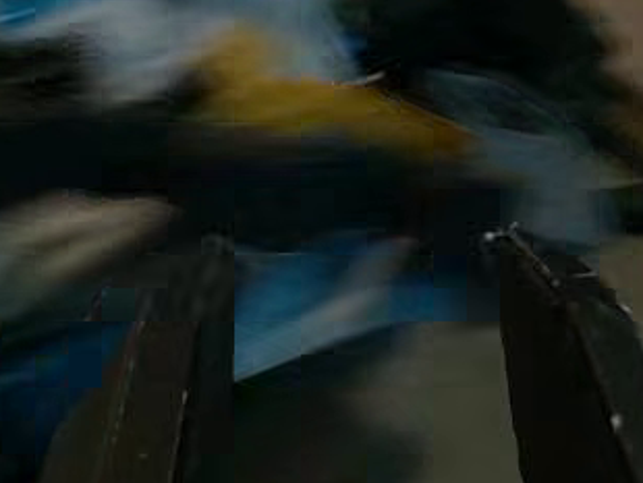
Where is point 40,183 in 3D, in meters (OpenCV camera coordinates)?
(-0.055, -0.012, 0.167)

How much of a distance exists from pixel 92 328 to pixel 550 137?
0.171 m

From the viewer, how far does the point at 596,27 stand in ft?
1.149

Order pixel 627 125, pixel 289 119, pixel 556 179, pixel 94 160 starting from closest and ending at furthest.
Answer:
pixel 94 160 → pixel 289 119 → pixel 556 179 → pixel 627 125

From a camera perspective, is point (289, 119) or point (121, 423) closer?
point (121, 423)

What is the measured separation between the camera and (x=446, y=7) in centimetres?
27.7

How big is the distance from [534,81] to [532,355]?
0.255m

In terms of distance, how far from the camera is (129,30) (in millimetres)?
238

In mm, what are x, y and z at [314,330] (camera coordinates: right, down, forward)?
(-2, 20, 193)

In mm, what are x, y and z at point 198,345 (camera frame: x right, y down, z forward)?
(-12, 10, 86)

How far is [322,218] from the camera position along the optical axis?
184 millimetres

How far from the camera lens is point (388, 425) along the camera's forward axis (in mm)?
232

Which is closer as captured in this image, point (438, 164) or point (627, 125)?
point (438, 164)

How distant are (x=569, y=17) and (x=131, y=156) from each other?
22.9 centimetres

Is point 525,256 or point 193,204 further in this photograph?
point 193,204

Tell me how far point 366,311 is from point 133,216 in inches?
2.25

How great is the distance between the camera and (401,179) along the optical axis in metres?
0.183

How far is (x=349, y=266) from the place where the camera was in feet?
0.648

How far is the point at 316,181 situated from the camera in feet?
0.573

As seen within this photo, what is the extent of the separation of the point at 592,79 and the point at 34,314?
0.243m

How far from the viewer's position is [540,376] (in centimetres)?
9.5

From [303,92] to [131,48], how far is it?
2.08 inches

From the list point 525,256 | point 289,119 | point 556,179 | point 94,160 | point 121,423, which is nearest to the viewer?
point 121,423
